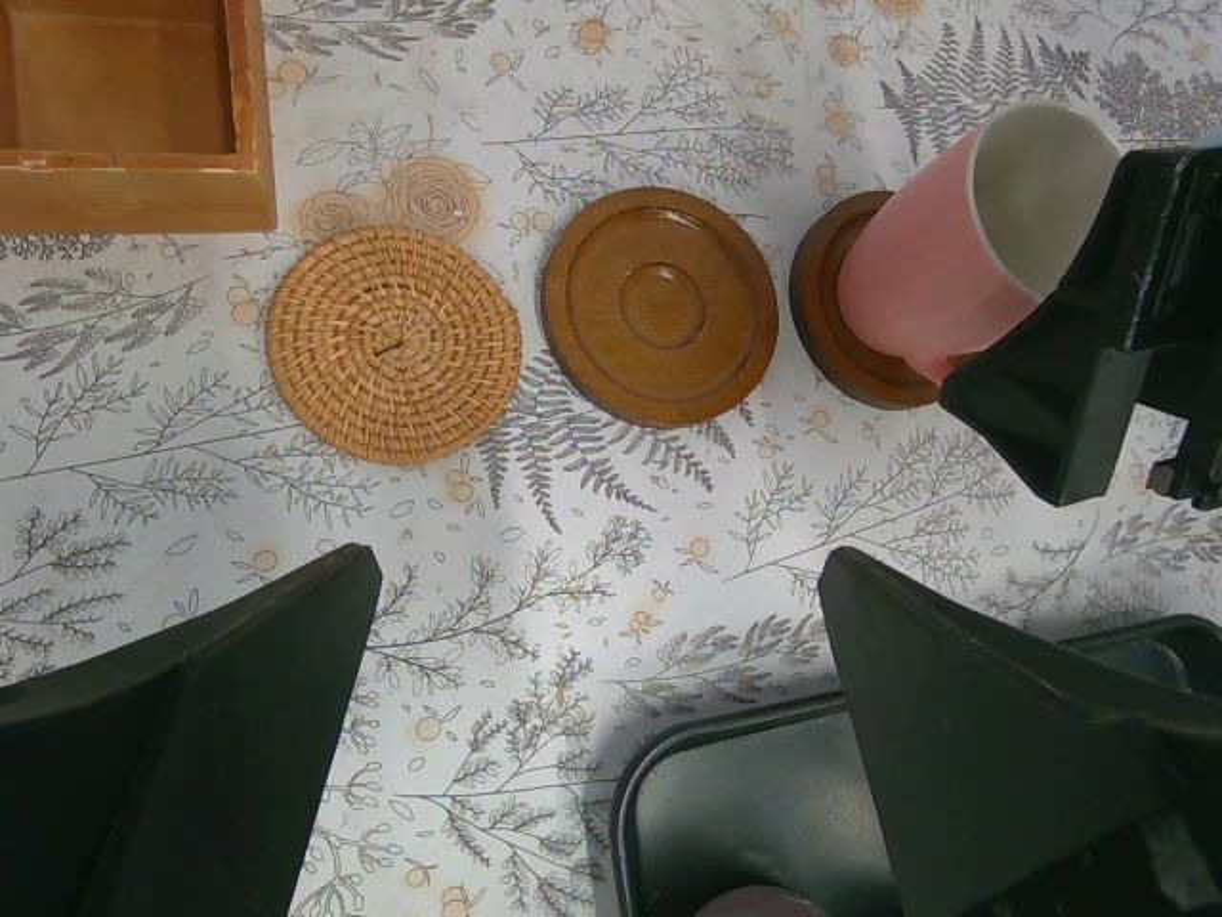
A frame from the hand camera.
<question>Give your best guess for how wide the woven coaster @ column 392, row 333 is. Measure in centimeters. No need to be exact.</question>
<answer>~10 centimeters</answer>
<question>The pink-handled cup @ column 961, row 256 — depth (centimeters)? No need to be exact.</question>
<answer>~27 centimeters</answer>
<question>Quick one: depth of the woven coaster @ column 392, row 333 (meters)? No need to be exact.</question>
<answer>~0.30 meters</answer>
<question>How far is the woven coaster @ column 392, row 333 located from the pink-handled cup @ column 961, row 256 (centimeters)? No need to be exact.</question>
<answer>~22 centimeters</answer>
